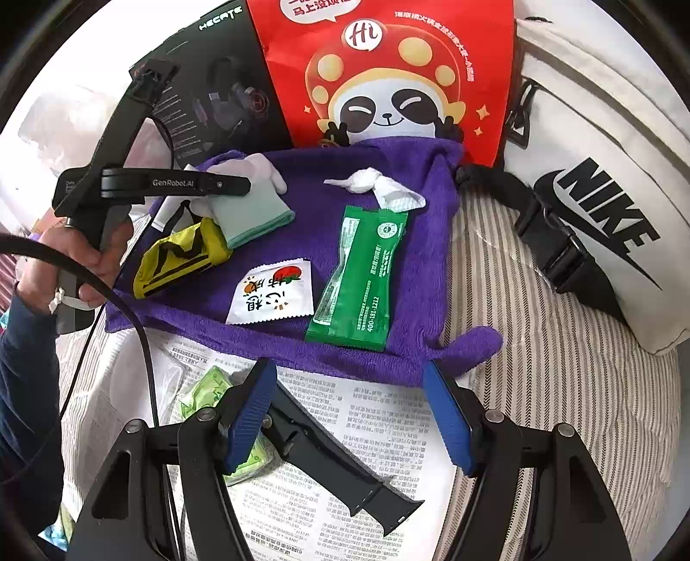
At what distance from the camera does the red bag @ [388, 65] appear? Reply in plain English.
The range from the camera to the red bag @ [388, 65] is 166 mm.
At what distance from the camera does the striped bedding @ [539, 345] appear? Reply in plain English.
The range from the camera to the striped bedding @ [539, 345] is 156 mm.
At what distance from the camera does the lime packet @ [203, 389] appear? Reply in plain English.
The range from the camera to the lime packet @ [203, 389] is 151 mm.
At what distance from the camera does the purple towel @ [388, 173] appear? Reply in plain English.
The range from the camera to the purple towel @ [388, 173] is 239 mm.
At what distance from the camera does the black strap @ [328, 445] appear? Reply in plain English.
The range from the camera to the black strap @ [328, 445] is 147 mm.
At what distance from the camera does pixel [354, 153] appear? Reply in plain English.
The range from the camera to pixel [354, 153] is 241 mm.
